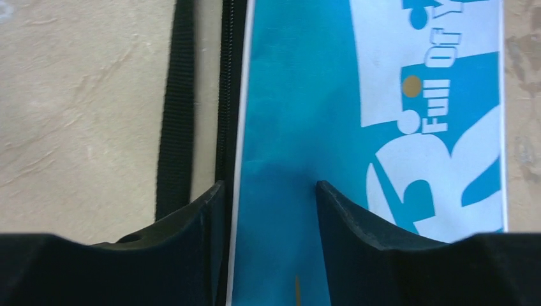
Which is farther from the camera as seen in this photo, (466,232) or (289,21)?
(466,232)

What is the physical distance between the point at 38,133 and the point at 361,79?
16.5 centimetres

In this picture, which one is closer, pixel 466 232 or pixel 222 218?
pixel 222 218

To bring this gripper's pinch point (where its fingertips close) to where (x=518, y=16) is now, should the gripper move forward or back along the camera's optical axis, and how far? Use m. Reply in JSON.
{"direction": "forward", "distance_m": 0.034}

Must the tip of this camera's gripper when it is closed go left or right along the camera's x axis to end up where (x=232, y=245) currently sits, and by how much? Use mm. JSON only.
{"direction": "left", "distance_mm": 20}

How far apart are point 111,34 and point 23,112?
0.06 meters

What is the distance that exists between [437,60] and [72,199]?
8.29 inches

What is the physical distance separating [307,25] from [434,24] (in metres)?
0.07

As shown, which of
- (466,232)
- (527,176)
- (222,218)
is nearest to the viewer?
(222,218)

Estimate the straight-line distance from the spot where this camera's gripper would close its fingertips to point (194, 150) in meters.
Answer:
0.05

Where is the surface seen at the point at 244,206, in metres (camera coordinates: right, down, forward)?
(-0.016, 0.025, 0.140)

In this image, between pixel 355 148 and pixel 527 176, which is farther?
pixel 527 176

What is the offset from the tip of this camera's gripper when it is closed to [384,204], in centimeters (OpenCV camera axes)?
(6.3, 1.1, 0.6)

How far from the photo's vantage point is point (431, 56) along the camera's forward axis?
150 mm

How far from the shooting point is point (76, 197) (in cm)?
14.4

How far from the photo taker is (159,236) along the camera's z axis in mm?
75

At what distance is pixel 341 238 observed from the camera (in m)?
0.09

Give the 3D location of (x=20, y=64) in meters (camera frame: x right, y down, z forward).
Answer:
(-0.122, -0.044, 0.130)

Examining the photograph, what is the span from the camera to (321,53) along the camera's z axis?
0.14 meters

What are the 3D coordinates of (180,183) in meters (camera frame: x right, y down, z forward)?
(-0.053, 0.014, 0.154)

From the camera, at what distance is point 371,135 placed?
149 mm

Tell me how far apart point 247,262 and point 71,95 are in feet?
0.40

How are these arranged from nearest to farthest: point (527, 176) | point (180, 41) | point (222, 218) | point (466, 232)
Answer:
point (222, 218) < point (180, 41) < point (466, 232) < point (527, 176)

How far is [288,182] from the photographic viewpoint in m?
0.14

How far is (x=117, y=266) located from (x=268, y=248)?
10.6 centimetres

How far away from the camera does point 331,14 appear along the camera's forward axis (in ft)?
0.45

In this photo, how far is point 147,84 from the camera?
0.14m
